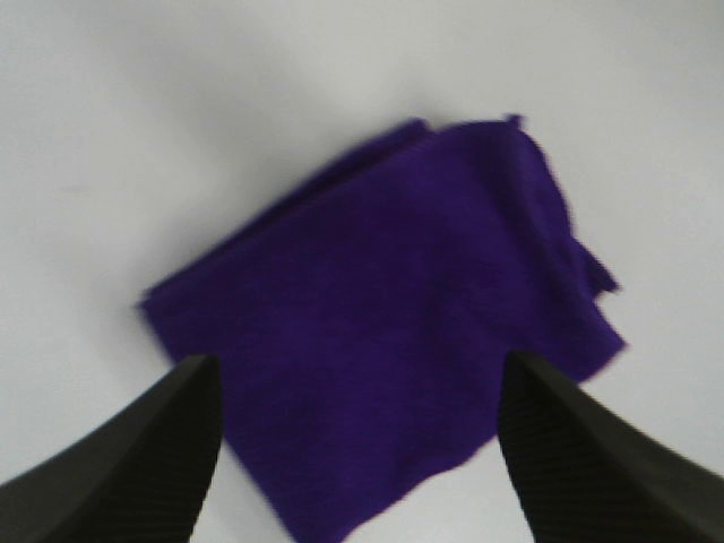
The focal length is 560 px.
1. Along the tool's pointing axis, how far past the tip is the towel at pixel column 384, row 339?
Estimated 11.0 centimetres.
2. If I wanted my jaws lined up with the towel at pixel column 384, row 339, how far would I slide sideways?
1.2 centimetres right, roughly.
